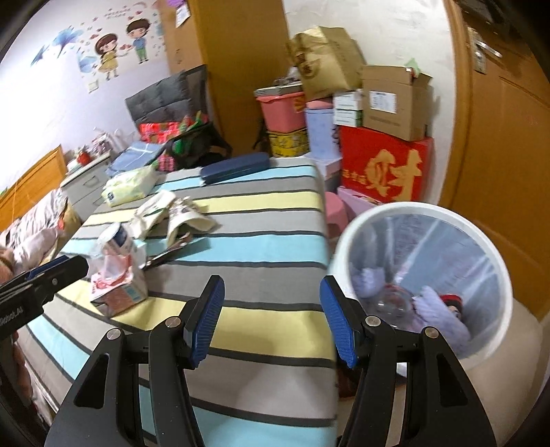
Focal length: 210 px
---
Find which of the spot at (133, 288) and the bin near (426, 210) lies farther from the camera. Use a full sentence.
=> As for the spot at (133, 288) and the bin near (426, 210), the farther away is the bin near (426, 210).
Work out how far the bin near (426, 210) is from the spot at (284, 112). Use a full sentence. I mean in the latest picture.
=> The vector from the bin near (426, 210) to the spot at (284, 112) has a length of 85.6 cm.
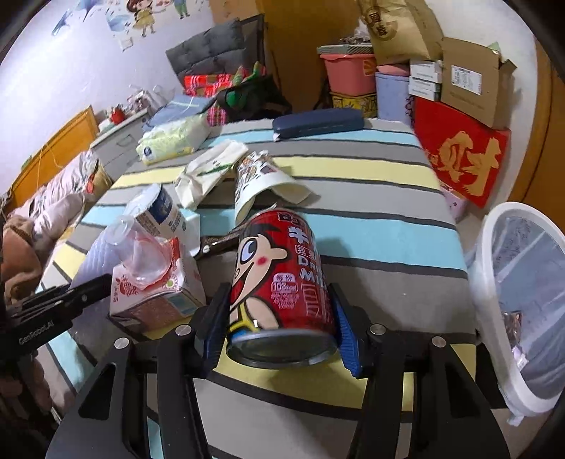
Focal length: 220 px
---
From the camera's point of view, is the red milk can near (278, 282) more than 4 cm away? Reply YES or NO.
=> YES.
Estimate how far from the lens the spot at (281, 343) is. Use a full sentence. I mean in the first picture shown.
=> The distance from the camera to the spot at (281, 343) comes out to 15.4 cm.
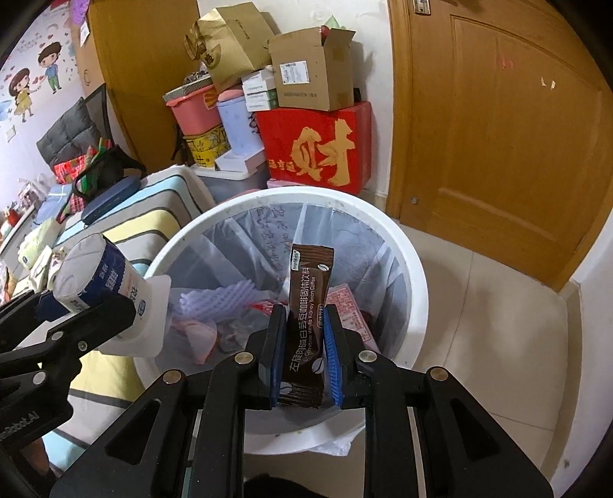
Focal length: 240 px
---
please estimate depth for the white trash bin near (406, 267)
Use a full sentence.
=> The distance between the lens and the white trash bin near (406, 267) is 15.7 cm.
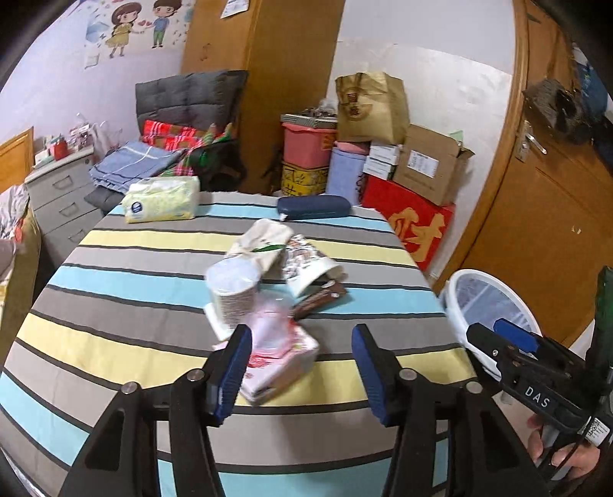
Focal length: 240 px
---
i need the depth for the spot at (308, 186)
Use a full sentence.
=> From where the picture was taken, the spot at (308, 186) is about 106.7 cm away.
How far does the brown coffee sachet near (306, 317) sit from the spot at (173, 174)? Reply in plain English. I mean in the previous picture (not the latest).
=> Straight-line distance, the spot at (173, 174) to the brown coffee sachet near (306, 317): 37.1 cm.
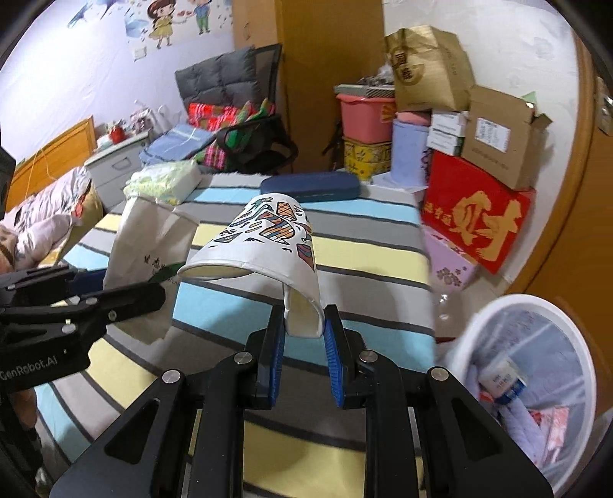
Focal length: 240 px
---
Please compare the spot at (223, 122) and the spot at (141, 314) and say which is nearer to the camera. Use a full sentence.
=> Between the spot at (223, 122) and the spot at (141, 314), the lens is nearest to the spot at (141, 314).
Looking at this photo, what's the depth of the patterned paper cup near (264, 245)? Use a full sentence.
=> The distance from the camera to the patterned paper cup near (264, 245) is 9.4 cm.
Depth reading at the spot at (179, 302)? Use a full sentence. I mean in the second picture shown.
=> The photo places the spot at (179, 302) at a depth of 13.0 cm.
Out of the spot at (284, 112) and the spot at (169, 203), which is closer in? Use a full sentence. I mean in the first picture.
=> In the depth comparison of the spot at (284, 112) and the spot at (169, 203), the closer one is the spot at (169, 203).
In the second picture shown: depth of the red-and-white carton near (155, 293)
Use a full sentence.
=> Looking through the camera, the red-and-white carton near (155, 293) is about 12.3 cm away.
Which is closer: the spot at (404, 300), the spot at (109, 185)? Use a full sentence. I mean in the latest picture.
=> Comparing the spot at (404, 300) with the spot at (109, 185), the nearer to the camera is the spot at (404, 300).
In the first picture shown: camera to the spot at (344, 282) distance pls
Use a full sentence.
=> The depth of the spot at (344, 282) is 18.2 cm.
